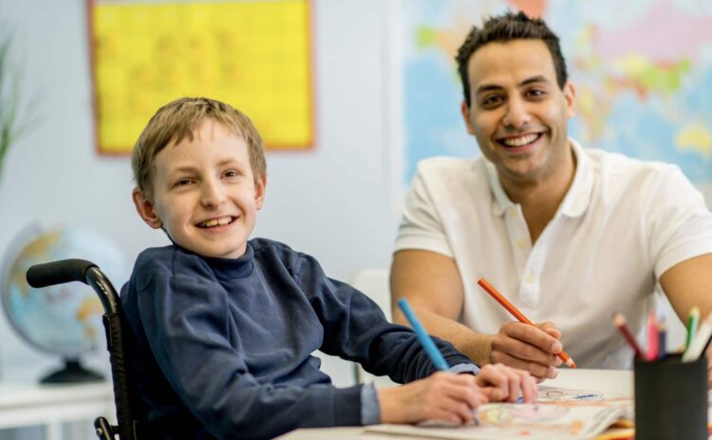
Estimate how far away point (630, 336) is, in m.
1.425
